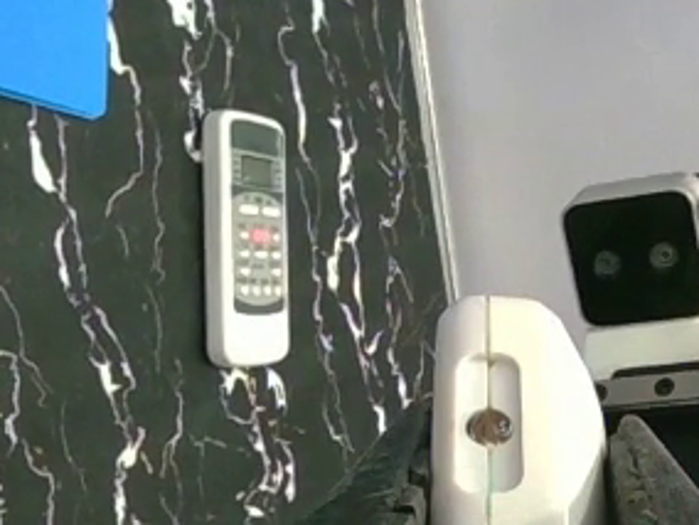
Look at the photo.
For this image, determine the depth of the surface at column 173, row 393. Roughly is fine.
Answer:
55 cm.
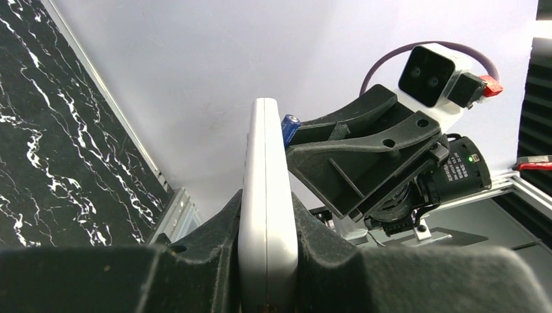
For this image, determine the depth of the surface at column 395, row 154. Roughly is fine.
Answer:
20 cm.
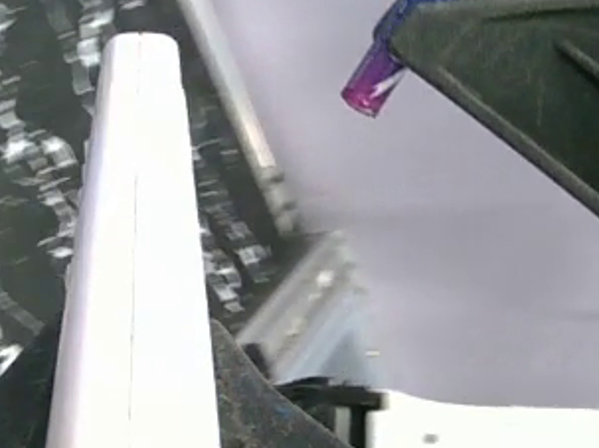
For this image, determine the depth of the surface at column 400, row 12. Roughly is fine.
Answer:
20 cm.
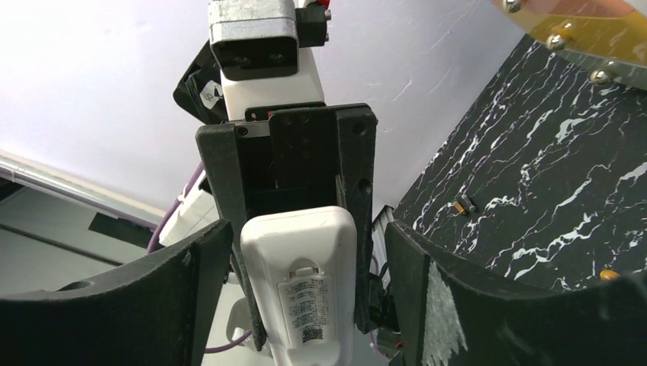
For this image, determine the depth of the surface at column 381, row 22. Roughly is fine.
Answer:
65 cm.
